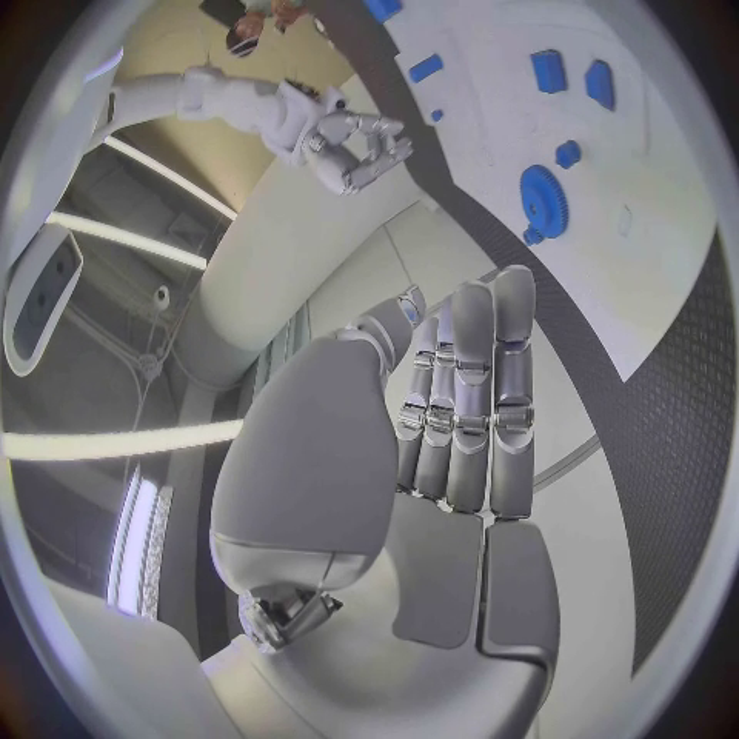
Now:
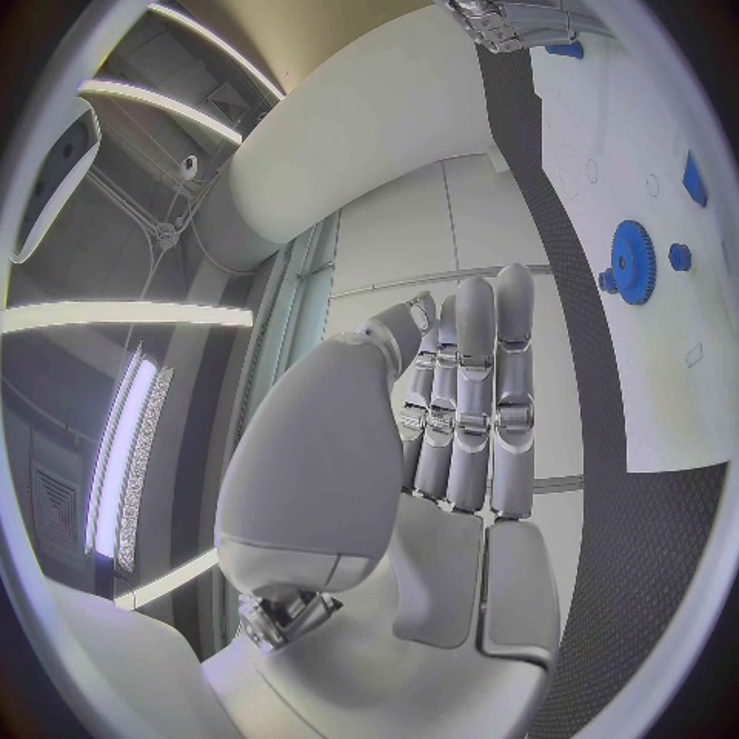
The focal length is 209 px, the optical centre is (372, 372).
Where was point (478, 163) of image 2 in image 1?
[414, 212]
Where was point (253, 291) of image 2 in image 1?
[241, 402]
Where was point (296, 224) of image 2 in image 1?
[269, 327]
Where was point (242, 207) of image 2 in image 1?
[217, 324]
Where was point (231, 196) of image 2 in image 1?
[205, 316]
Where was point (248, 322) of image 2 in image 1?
[242, 432]
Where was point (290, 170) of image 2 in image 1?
[253, 278]
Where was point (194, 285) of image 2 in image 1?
[184, 409]
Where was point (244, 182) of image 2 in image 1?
[214, 300]
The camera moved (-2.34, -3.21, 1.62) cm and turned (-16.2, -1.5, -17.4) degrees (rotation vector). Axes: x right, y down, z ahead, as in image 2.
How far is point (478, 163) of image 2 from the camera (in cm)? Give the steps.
Same point in image 1: (414, 212)
Lens distortion: too large to triangulate
Depth ≈ 112.8 cm
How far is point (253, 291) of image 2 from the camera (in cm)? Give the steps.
Same point in image 1: (241, 402)
Lens distortion: too large to triangulate
Depth ≈ 170.5 cm
